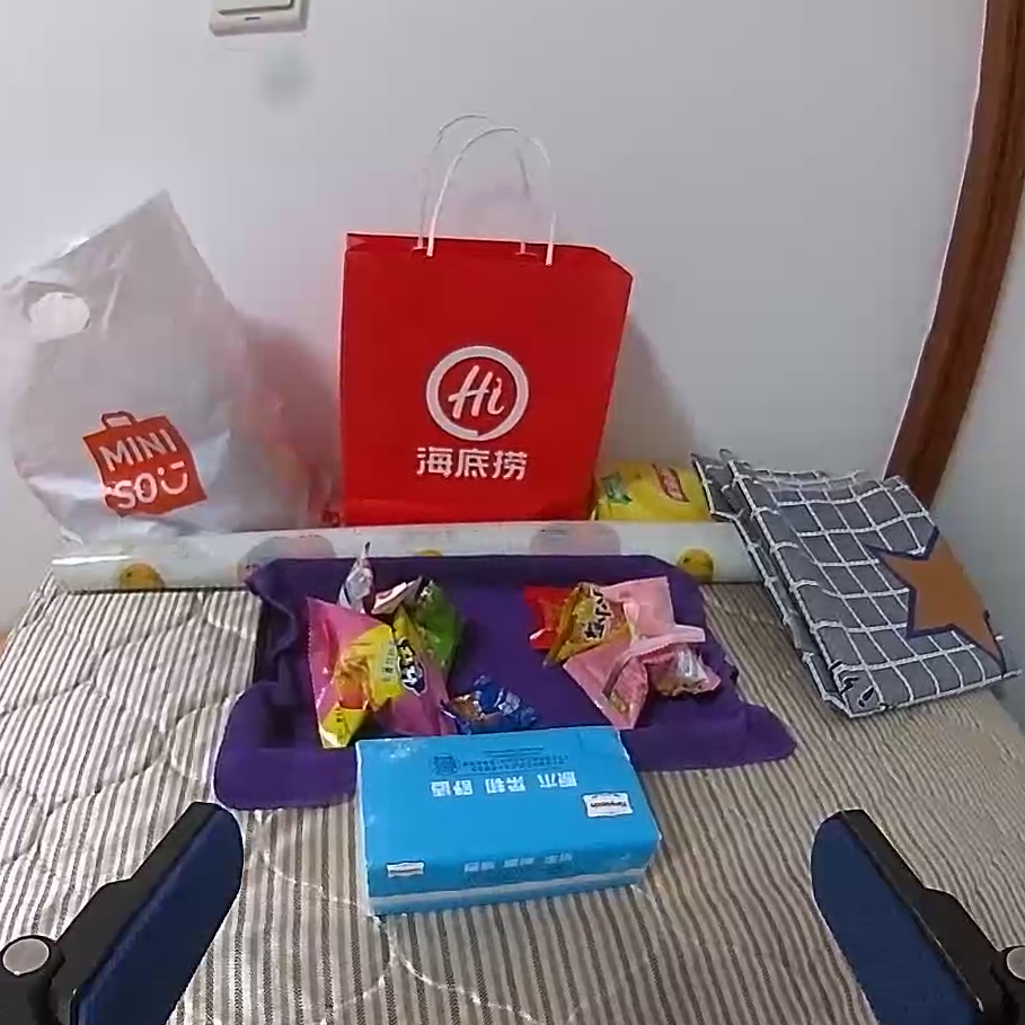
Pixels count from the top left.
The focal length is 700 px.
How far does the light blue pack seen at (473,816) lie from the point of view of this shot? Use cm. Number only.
34.2
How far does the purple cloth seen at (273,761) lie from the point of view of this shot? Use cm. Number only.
38.0
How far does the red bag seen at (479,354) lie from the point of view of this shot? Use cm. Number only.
52.9
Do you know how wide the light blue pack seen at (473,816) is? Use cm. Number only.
9.2
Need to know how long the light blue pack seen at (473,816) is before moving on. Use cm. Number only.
15.4
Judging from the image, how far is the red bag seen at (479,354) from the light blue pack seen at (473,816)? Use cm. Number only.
36.4
